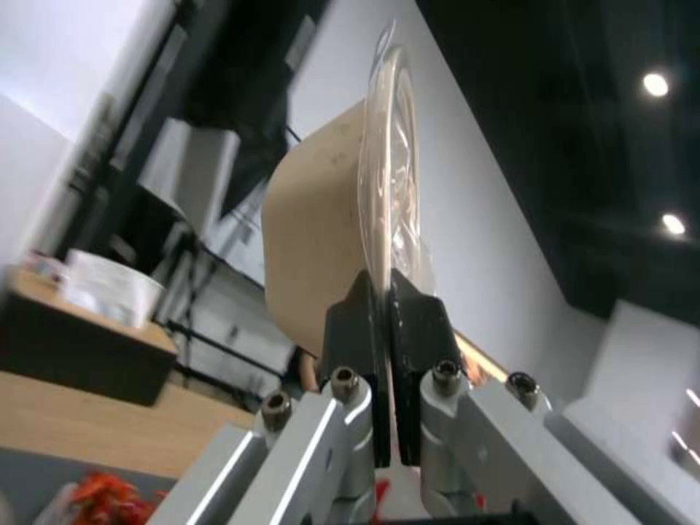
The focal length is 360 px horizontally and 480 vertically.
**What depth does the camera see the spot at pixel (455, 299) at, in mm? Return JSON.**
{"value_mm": 3335}

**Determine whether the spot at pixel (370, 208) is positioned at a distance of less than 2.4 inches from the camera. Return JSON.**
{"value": false}

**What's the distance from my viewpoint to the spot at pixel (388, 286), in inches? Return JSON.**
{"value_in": 5.5}

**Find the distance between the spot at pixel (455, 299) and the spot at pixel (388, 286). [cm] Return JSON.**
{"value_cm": 335.0}

